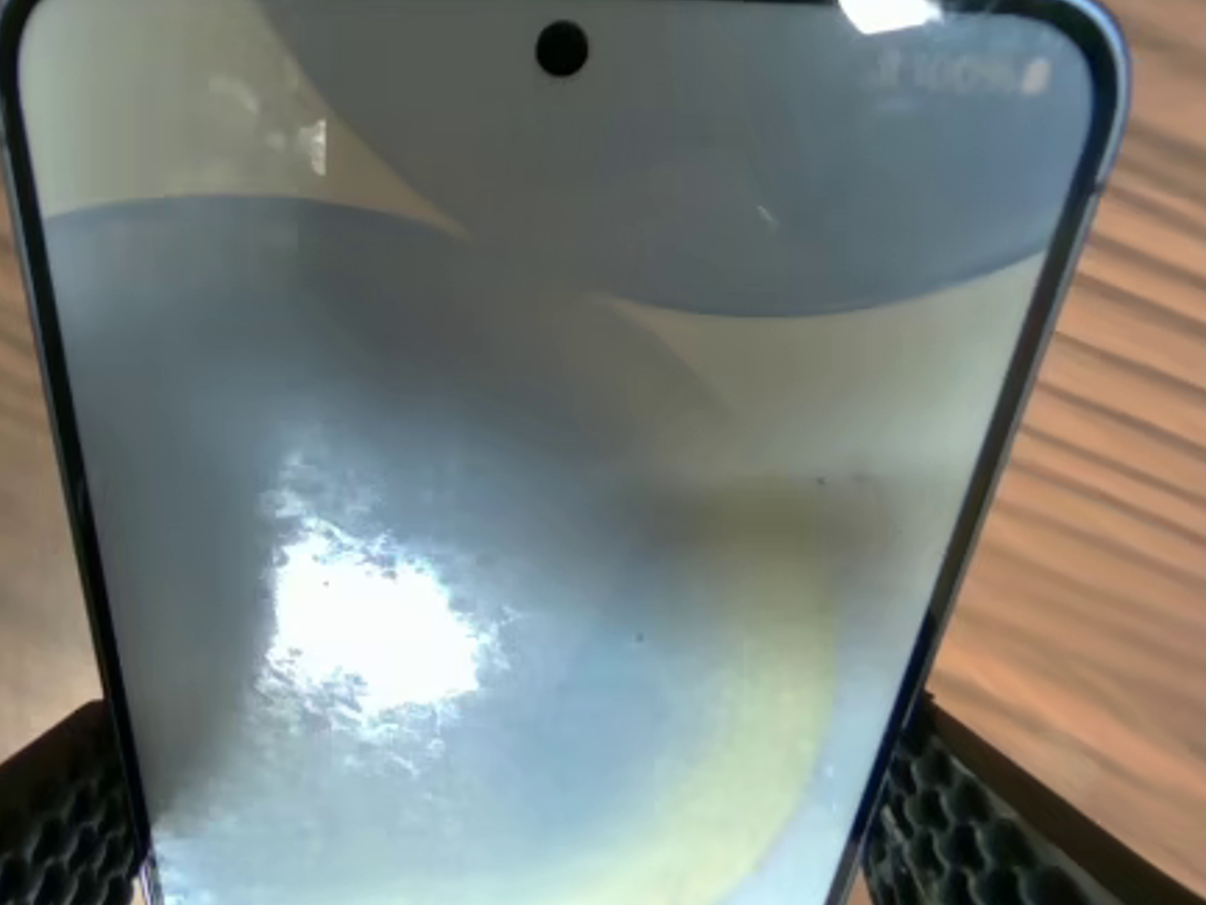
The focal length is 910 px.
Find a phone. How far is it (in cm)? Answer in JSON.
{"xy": [547, 252], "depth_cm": 6.3}
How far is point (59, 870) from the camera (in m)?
0.081
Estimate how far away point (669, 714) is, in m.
0.082
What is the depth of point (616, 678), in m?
0.081
